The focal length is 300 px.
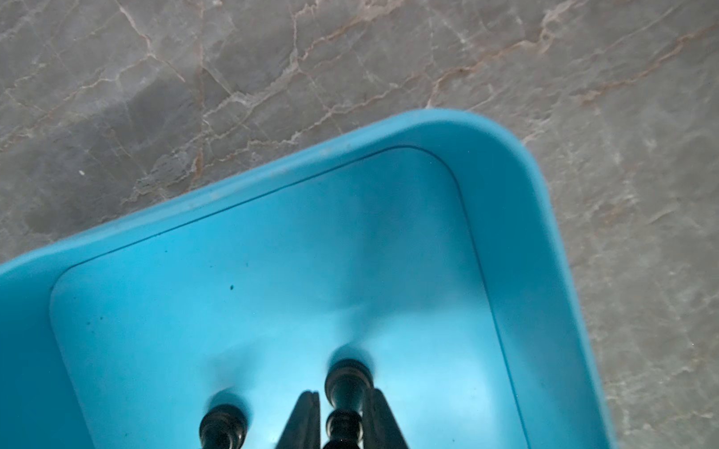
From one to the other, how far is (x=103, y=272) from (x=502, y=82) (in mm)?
177

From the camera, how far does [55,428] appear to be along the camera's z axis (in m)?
0.112

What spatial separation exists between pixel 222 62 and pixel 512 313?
0.138 metres

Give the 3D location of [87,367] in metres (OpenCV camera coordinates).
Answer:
(-0.121, 0.060, 0.123)

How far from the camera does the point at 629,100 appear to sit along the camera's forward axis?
118 millimetres

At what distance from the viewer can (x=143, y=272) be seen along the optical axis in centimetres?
12.0

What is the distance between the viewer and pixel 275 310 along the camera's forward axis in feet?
0.395

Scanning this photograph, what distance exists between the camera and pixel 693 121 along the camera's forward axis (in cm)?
11.8

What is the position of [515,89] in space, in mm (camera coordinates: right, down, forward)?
(58, -47, 118)

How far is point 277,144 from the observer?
0.394 ft

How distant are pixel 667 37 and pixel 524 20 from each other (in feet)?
0.163

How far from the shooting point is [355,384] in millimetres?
114

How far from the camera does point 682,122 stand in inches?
4.65

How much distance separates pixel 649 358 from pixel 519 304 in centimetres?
8.1

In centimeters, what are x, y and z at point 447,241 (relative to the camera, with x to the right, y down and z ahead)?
(3.3, 0.6, 11.7)

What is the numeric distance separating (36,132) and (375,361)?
171 mm

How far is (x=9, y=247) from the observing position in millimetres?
123
